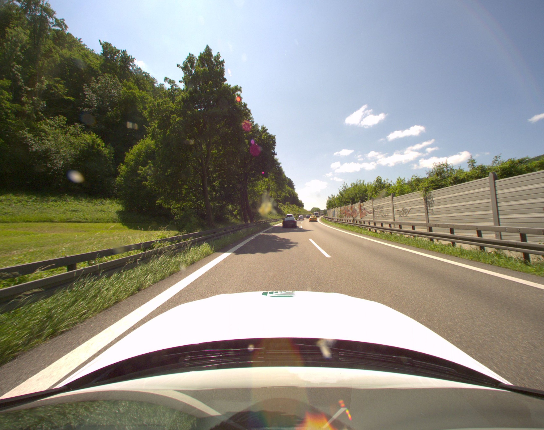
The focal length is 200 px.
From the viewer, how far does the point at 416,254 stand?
8043 mm

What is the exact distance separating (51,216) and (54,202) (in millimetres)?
5188

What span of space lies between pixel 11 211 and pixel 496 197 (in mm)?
36806

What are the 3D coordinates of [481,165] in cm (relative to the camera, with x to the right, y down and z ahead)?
(1171, -269, 1158)

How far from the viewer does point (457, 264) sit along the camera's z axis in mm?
6385

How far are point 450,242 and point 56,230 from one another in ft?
98.6

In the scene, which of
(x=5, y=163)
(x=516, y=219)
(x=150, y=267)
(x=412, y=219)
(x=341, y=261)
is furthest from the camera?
(x=5, y=163)

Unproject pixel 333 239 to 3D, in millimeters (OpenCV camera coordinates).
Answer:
(3688, 1649, 13102)

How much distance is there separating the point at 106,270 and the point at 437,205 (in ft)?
49.0

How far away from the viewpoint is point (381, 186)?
2577cm

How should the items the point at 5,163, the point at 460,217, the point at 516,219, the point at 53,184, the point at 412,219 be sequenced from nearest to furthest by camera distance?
the point at 516,219 → the point at 460,217 → the point at 412,219 → the point at 5,163 → the point at 53,184

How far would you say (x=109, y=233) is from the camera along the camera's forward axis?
65.4 ft

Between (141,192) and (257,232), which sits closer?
(257,232)

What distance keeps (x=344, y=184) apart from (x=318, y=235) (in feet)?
92.8

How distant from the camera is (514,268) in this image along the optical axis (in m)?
5.79

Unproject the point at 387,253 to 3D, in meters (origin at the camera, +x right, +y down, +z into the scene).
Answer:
(4.59, 1.60, 8.35)

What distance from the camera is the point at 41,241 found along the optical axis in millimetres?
14564

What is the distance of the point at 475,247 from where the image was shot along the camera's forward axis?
25.7 ft

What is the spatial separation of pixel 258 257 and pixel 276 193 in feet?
237

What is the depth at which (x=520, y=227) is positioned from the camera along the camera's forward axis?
245 inches

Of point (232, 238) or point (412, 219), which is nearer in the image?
point (232, 238)

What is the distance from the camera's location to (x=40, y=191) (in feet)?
110

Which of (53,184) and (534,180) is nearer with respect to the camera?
(534,180)
